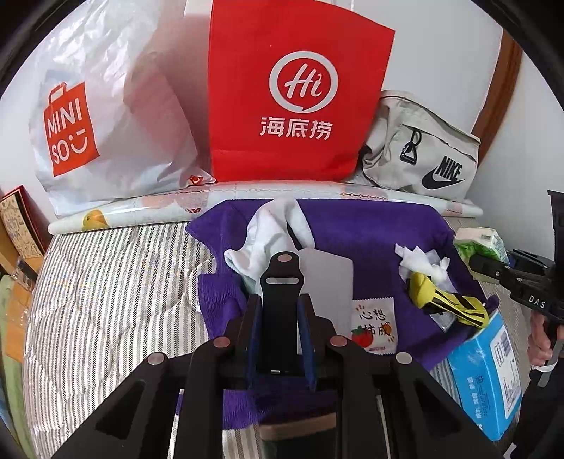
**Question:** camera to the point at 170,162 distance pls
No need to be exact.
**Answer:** 23cm

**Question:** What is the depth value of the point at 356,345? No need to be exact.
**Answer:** 7cm

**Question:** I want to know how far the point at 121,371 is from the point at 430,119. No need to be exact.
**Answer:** 54cm

